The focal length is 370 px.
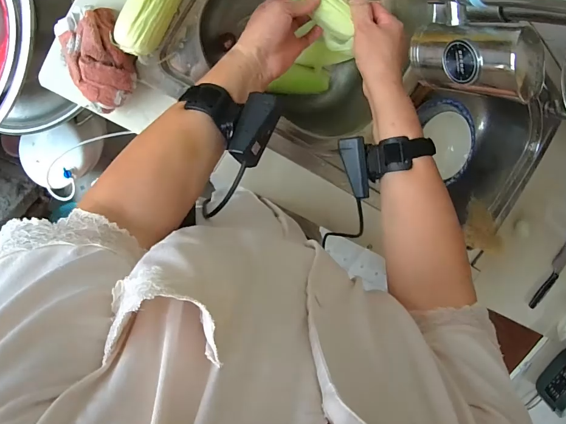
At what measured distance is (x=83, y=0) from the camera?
0.35 m

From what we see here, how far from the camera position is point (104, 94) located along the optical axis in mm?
363

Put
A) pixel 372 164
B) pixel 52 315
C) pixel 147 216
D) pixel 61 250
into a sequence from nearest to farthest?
1. pixel 52 315
2. pixel 61 250
3. pixel 147 216
4. pixel 372 164

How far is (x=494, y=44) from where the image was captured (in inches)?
9.11

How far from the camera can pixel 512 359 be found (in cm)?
106.7

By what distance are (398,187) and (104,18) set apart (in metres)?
0.37

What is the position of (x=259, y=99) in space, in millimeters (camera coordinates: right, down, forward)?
(-22, -109, 348)

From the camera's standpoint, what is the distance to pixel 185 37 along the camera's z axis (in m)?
0.42

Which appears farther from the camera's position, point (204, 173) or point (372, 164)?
point (372, 164)

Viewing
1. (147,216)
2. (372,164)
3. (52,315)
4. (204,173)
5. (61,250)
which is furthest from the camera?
(372,164)

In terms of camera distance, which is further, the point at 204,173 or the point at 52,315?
the point at 204,173

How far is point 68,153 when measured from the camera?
0.86 m

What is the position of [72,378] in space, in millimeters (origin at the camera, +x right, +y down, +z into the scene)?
(-95, 80, 141)

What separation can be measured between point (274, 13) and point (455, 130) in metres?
0.48

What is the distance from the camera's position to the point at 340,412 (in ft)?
0.56

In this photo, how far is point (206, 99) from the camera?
338mm

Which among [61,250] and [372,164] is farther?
[372,164]

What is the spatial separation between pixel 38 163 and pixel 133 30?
0.74 metres

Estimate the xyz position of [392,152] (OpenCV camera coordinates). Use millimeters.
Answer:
(117, -61, 381)

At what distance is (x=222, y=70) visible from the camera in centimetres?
36.4

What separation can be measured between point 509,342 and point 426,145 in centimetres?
99.6

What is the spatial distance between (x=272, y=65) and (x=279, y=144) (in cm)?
13.4

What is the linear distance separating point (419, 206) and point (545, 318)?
1000mm
